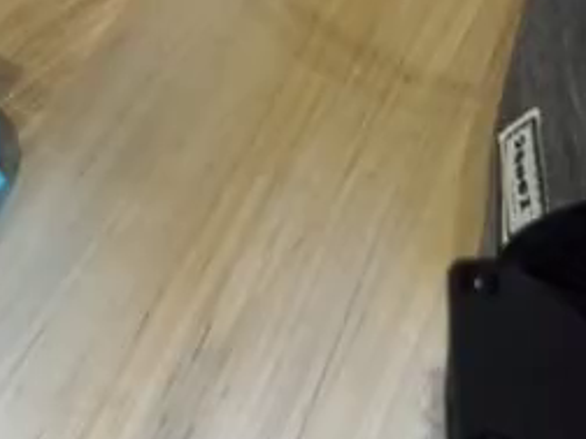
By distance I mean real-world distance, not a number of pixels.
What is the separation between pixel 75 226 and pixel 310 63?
0.325 ft

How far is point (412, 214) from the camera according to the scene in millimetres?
282

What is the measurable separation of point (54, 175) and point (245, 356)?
9.8cm

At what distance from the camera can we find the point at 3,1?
1.145ft

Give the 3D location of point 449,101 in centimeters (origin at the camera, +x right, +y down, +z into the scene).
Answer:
(5.6, -4.2, 29.4)

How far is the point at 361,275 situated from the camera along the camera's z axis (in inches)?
10.94

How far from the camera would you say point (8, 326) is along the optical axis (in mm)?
297

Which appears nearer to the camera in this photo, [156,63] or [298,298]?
[298,298]

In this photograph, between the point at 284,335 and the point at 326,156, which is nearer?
the point at 284,335

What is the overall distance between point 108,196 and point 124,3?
0.266ft

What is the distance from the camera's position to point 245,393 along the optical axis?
27.2 centimetres

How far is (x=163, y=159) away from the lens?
1.013 ft

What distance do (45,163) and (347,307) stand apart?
4.81 inches

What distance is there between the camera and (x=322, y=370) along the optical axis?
27.0 centimetres

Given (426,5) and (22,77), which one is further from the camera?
(22,77)

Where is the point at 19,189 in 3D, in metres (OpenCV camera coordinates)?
(-0.094, -0.011, 0.315)

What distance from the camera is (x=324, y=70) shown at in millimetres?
309

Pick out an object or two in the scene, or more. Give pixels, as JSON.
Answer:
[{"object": "small white label", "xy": [519, 173]}]
